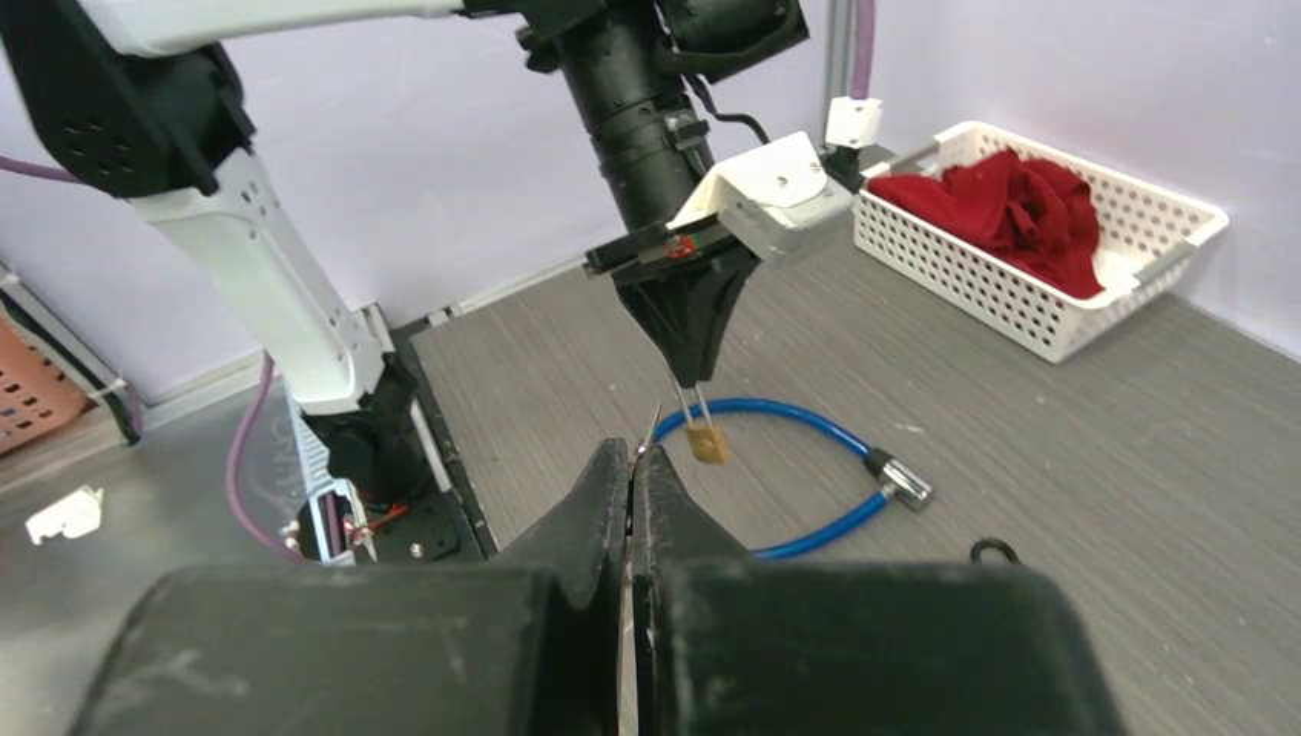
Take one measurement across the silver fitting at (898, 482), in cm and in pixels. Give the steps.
True span: about 4.2 cm
Edge pixels: (882, 470), (926, 503)
Span in the image = sqrt((926 - 882)^2 + (503 - 470)^2) = 55 px
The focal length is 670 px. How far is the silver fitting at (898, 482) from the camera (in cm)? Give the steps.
Depth = focal length * true span / span in the image = 670 * 4.2 / 55 = 51.2 cm
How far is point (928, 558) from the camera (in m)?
0.513
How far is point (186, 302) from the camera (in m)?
0.734
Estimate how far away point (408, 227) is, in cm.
81.7
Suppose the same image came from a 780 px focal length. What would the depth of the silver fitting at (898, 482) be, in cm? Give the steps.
Depth = focal length * true span / span in the image = 780 * 4.2 / 55 = 59.6 cm
